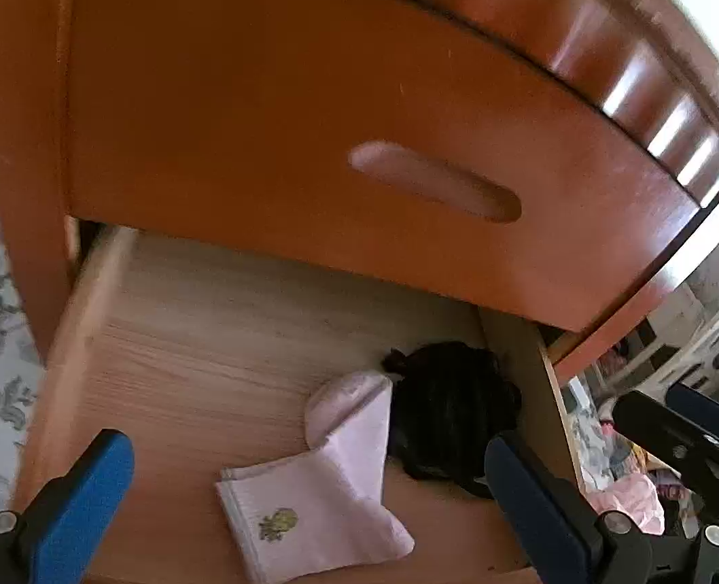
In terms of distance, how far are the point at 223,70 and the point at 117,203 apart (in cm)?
8.8

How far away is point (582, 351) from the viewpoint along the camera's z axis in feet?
1.06

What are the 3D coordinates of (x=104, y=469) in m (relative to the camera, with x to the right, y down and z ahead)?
(-0.062, 0.044, 0.082)

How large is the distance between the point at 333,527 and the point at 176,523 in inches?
3.61

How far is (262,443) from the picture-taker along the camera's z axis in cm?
25.0

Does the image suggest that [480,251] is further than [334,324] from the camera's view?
No

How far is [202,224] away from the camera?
19.5 cm

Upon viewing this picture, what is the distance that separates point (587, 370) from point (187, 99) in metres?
0.87

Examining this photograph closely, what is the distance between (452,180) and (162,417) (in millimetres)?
216

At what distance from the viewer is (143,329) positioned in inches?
10.24

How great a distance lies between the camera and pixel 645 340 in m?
0.92

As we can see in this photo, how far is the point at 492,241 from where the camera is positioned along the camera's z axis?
224 mm

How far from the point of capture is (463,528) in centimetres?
26.5

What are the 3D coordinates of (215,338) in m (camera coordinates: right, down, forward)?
(-0.102, 0.033, 0.283)

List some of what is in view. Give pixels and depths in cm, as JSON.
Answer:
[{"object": "folded pink sock", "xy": [323, 500], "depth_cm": 22.2}]

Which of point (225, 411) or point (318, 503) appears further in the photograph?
point (225, 411)

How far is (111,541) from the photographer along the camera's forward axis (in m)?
0.17

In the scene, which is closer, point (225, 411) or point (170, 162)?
point (170, 162)
